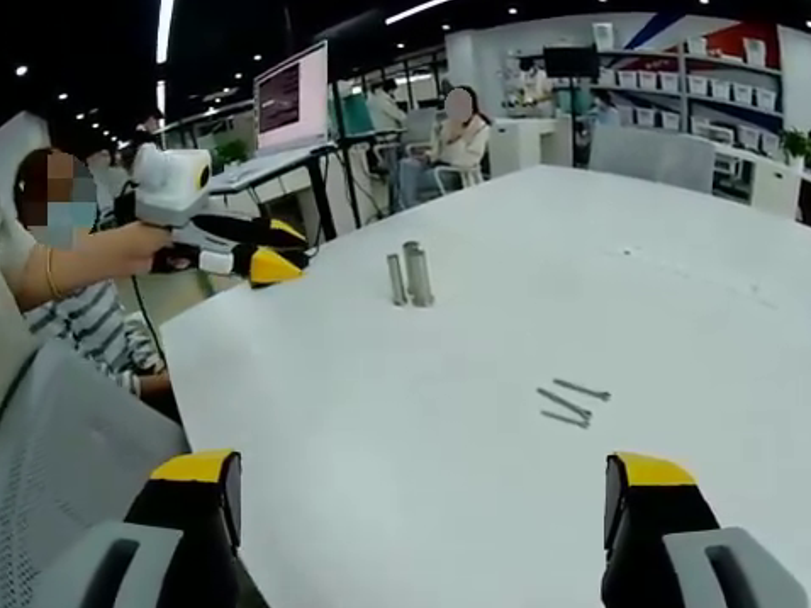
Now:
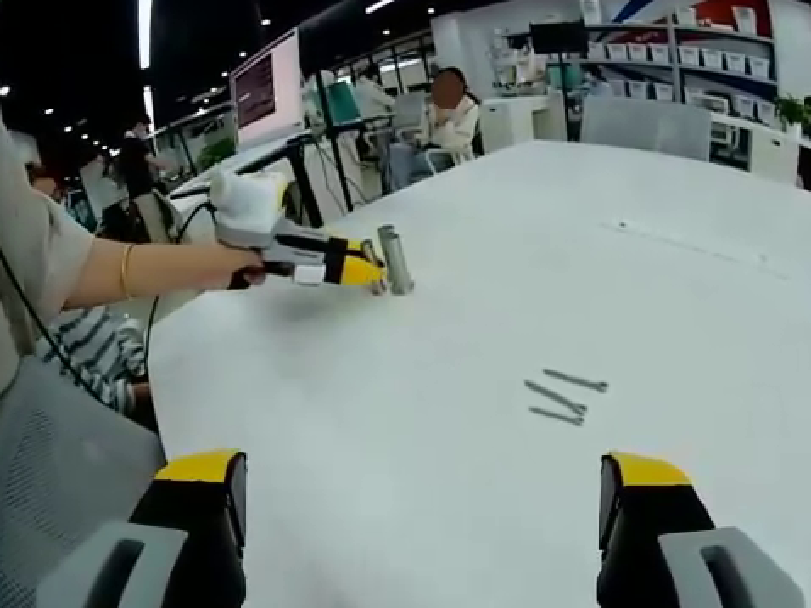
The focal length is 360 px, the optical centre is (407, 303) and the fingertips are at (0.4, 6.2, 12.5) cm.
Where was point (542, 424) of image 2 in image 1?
[551, 427]
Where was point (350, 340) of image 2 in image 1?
[367, 345]
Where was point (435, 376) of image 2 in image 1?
[454, 381]
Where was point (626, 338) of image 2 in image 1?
[628, 355]
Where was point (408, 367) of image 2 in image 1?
[428, 373]
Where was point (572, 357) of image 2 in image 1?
[579, 367]
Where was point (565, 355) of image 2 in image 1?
[572, 366]
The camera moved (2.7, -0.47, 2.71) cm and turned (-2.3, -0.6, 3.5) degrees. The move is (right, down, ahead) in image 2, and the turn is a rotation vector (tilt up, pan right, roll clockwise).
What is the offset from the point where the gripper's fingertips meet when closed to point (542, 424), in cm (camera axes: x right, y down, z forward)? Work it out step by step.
Match in image 1: (551, 427)
Lens distortion: too large to triangulate
Estimated depth ≈ 22.1 cm
Right of the camera ≈ 9.1 cm
Down from the camera ≈ 8.1 cm
From the fingertips = (right, down, depth) − fingertips = (9.1, 8.1, 22.1) − (0.4, 6.2, 12.5) = (8.7, 1.9, 9.6) cm
Between the fingers? no
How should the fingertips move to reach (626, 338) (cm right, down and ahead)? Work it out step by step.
Match in image 1: (628, 355)
Lens distortion: too large to triangulate
Estimated depth ≈ 26.5 cm
Right of the camera ≈ 18.7 cm
Down from the camera ≈ 3.0 cm
From the fingertips = (right, down, depth) − fingertips = (18.7, 3.0, 26.5) − (0.4, 6.2, 12.5) = (18.3, -3.2, 14.0) cm
Between the fingers? no
